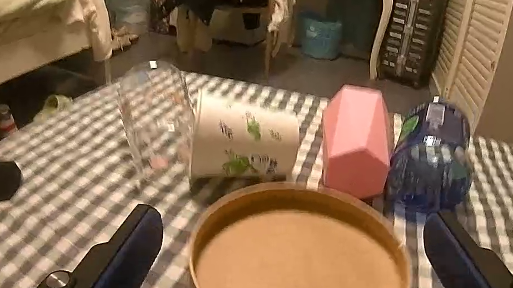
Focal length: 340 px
Where, right or left, would the pink box at (357, 140) be in a left-right mirrored copy of the picture? left
Would pulling the pink box at (357, 140) to the right bring it closer to the centre of the photo? no
